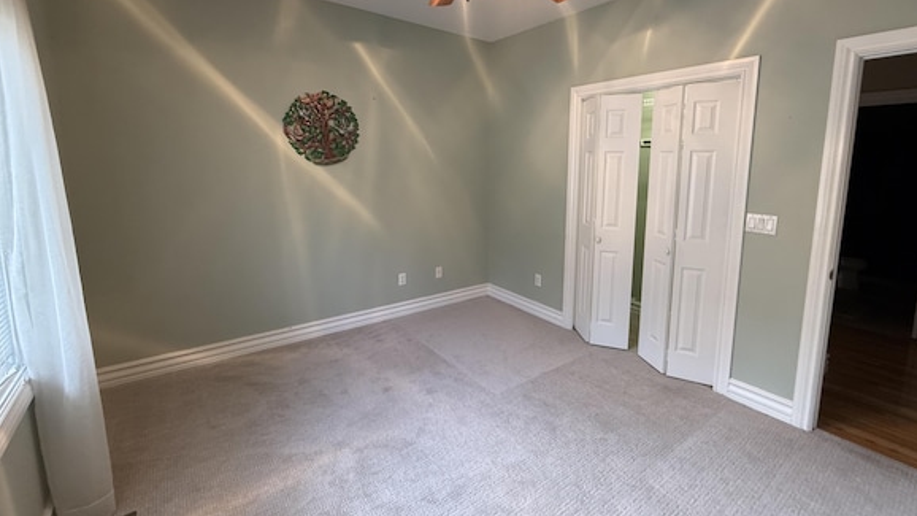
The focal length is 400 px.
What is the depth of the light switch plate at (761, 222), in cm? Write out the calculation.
Endpoints: (745, 222), (777, 225)
Physical size ≈ 19.6 cm
Size in the image = √((777 − 745)² + (225 − 222)²) = 32 px
Distance from the camera = focal length × physical size ÷ size in the image = 400 × 19.6 ÷ 32 = 245.0 cm
